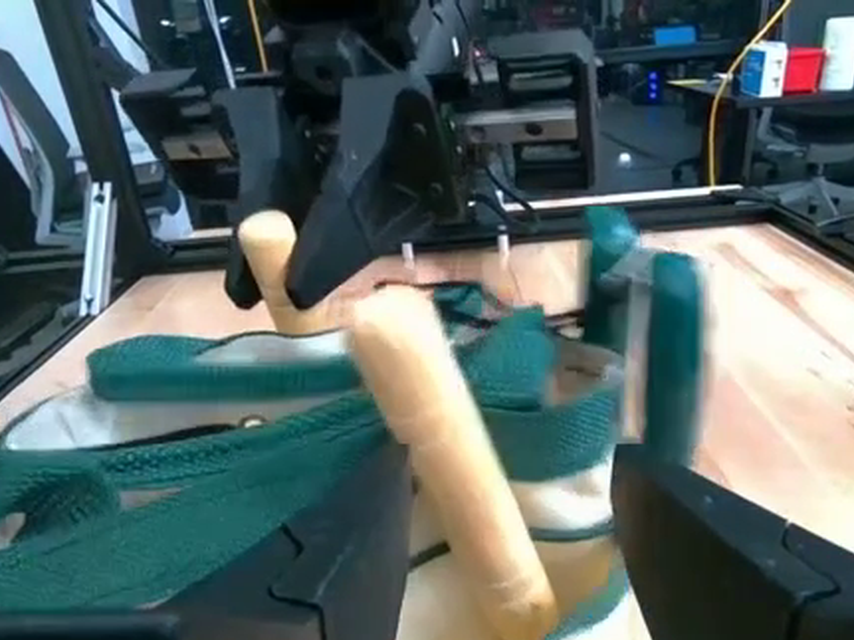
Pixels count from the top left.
the wooden handle at 399,345 alignment move from the tool axis (cm; count right and down as positive) ... [-2.1, -2.1]
sensor-to-wooden handle at 399,345 distance (cm) ... 10.4
